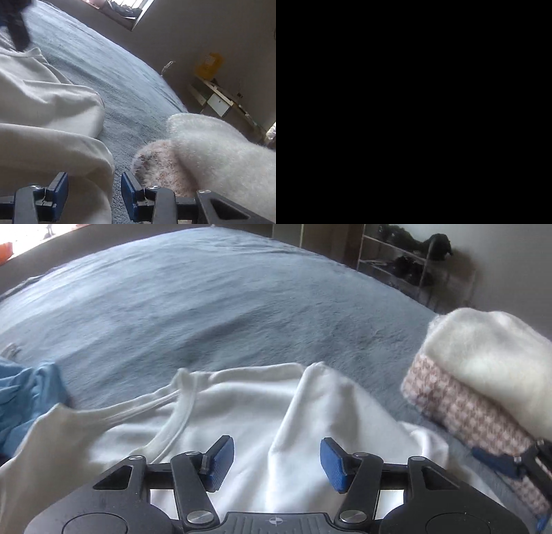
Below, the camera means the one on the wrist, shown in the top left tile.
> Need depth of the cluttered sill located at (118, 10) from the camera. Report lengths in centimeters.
211.4 cm
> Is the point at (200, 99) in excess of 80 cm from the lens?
Yes
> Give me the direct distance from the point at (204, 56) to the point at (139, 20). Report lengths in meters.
0.682 m
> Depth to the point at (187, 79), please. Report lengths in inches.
85.8 in
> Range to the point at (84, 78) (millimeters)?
433 mm
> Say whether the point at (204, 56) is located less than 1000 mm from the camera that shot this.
No
